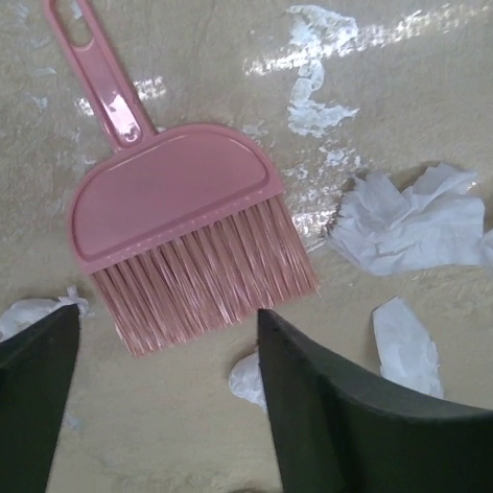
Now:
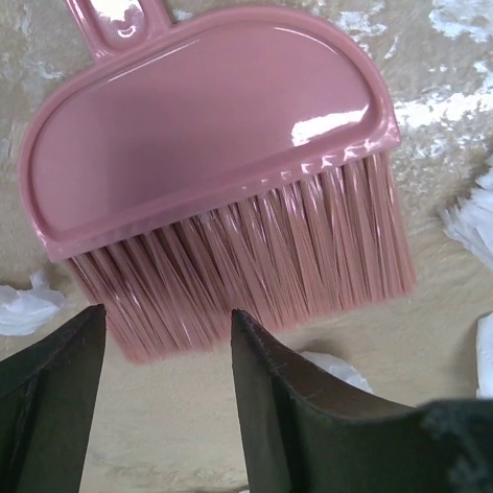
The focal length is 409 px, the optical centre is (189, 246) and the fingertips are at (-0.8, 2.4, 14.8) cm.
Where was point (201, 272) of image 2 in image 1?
[178, 280]
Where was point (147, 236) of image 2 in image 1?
[143, 255]
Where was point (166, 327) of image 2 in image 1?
[159, 326]
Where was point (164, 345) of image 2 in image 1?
[157, 343]
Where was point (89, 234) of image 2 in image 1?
[107, 256]
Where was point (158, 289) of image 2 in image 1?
[151, 295]
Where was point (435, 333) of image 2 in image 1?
[346, 325]
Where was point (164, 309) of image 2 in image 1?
[156, 311]
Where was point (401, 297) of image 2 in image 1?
[314, 296]
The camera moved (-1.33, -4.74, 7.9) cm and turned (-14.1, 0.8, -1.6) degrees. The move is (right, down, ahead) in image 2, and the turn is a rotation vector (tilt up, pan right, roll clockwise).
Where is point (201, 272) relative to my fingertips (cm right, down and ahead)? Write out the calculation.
Match in image 1: (178, 280)
Lens distortion: small
Corrected for the turn = (178, 280) rotated by (14.1, -0.8, 1.6) degrees = (173, 178)
Disparity in y = 178 − 272 = -94 px
Pixels from centre = 178 − 246 = -68 px
Depth = (focal length × move down − pixels from centre × move ahead) ÷ disparity = (409 × (-4.74) − (-68) × 7.9) ÷ (-94) = (-1938.66 − (-537.2)) ÷ (-94) = -1401.46 ÷ (-94) = 14.9 cm
Right of the camera = (x − centre x) × depth ÷ focal length = (201 − 189) × 14.9 ÷ 409 = 0.4 cm
Down from the camera = (y − centre y) × depth ÷ focal length = (272 − 246) × 14.9 ÷ 409 = 0.9 cm
Offset = (right, down, depth) − fingertips = (0.4, 0.9, 14.9) − (-0.8, 2.4, 14.8) = (1.2, -1.5, 0.1) cm
Between the fingers? maybe
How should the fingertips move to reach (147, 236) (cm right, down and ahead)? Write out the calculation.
Match in image 1: (143, 255)
Lens distortion: small
Corrected for the turn = (143, 255) rotated by (14.1, -0.8, 1.6) degrees = (137, 151)
Disparity in y = 151 − 236 = -85 px
Pixels from centre = 151 − 246 = -95 px
Depth = (focal length × move down − pixels from centre × move ahead) ÷ disparity = (409 × (-4.74) − (-95) × 7.9) ÷ (-85) = (-1938.66 − (-750.5)) ÷ (-85) = -1188.16 ÷ (-85) = 14.0 cm
Right of the camera = (x − centre x) × depth ÷ focal length = (147 − 189) × 14.0 ÷ 409 = -1.4 cm
Down from the camera = (y − centre y) × depth ÷ focal length = (236 − 246) × 14.0 ÷ 409 = -0.3 cm
Offset = (right, down, depth) − fingertips = (-1.4, -0.3, 14.0) − (-0.8, 2.4, 14.8) = (-0.6, -2.7, -0.8) cm
Between the fingers? no
